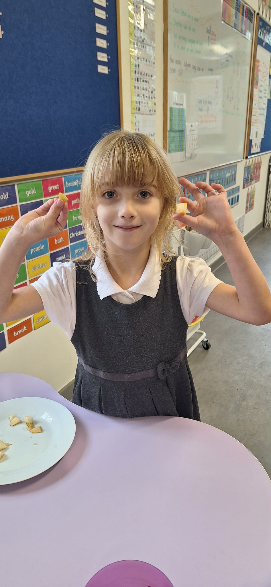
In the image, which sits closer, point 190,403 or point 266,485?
point 266,485

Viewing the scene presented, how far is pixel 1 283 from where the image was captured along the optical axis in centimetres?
86

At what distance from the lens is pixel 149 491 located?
2.25 feet

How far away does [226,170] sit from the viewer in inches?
145

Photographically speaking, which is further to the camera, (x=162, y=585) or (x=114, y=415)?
(x=114, y=415)

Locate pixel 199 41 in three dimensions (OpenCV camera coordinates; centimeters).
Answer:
(45, -177, 275)

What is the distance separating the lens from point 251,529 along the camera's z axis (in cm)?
61

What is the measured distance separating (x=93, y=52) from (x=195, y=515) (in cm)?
176

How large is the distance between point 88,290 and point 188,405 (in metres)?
0.45

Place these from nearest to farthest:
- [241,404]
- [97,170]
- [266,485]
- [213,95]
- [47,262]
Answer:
[266,485] → [97,170] → [47,262] → [241,404] → [213,95]

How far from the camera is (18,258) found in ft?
2.86

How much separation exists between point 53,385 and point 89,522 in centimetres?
126

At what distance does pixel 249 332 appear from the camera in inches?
110

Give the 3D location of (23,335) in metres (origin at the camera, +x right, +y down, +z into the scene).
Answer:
(-0.46, 0.17, 1.60)

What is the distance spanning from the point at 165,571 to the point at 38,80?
1.50 meters

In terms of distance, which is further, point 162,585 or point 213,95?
point 213,95

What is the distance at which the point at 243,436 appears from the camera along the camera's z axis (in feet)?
5.98

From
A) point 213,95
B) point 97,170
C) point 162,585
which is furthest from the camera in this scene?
point 213,95

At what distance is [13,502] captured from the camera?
2.24 ft

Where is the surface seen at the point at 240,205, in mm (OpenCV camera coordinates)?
(1176, -993, 4383)

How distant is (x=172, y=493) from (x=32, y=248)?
1.12 m

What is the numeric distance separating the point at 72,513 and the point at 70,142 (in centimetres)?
142

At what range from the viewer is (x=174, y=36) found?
236 centimetres
